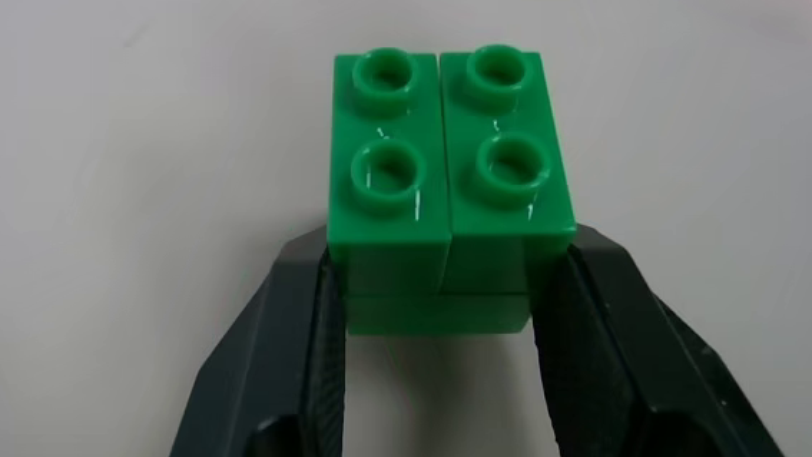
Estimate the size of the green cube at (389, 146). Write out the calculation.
True size ≈ 3.8 cm
Endpoints: (389, 49), (389, 294)
Size in pixels = 294 − 49 = 245 px
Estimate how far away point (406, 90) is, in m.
0.083
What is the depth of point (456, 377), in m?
0.096
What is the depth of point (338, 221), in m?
0.078
